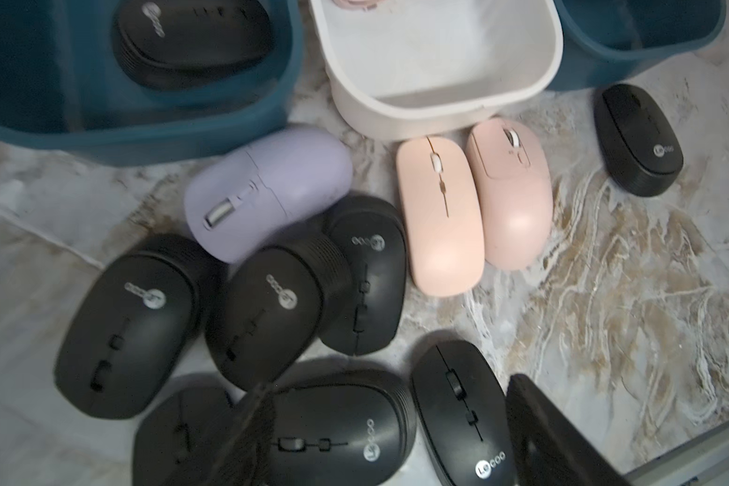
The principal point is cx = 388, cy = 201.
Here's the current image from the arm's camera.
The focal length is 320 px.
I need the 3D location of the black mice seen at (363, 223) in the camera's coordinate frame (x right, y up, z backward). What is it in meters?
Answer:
(-0.013, -0.004, -0.199)
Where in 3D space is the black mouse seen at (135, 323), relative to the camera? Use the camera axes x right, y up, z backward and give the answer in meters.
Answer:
(-0.132, -0.053, -0.166)
